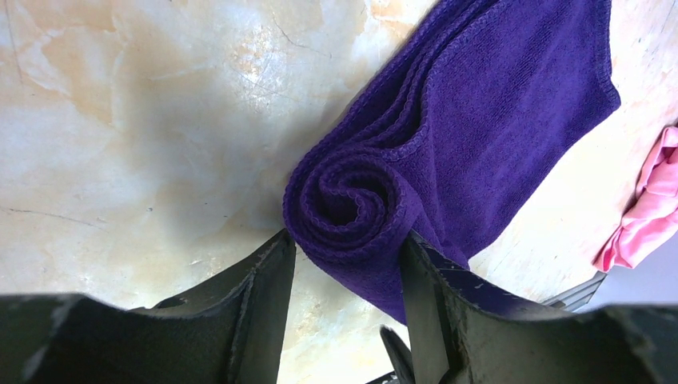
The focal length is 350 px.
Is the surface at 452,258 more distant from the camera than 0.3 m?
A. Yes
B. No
B
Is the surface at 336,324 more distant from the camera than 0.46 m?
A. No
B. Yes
A
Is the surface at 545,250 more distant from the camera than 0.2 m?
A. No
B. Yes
B
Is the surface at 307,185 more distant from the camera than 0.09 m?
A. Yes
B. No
A
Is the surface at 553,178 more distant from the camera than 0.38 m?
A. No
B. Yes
A
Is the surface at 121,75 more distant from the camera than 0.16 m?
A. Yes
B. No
B
